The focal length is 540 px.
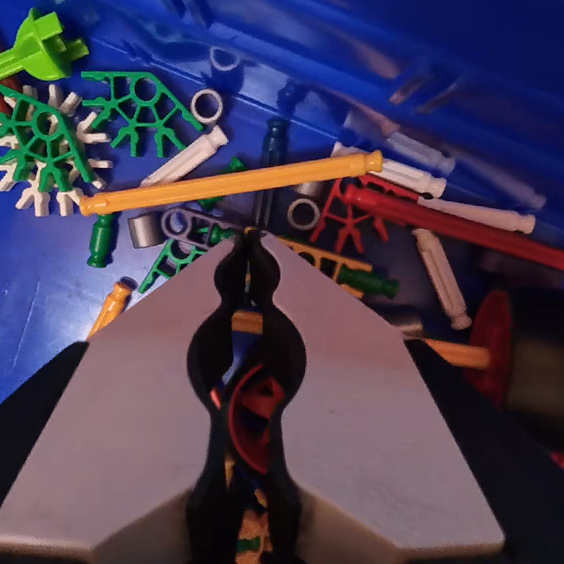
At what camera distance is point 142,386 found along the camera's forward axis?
0.084m

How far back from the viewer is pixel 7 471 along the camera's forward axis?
0.227 ft

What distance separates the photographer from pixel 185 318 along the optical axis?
100mm

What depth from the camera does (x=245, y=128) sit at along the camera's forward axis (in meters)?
0.159

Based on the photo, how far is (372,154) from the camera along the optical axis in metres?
0.146

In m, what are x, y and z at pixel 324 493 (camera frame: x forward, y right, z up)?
(0.069, 0.005, -0.027)

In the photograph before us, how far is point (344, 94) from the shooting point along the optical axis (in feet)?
0.375

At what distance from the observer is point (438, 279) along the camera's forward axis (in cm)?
15.9

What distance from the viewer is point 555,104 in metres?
0.086

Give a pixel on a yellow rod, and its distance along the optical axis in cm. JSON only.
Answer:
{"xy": [231, 185], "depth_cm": 14.8}
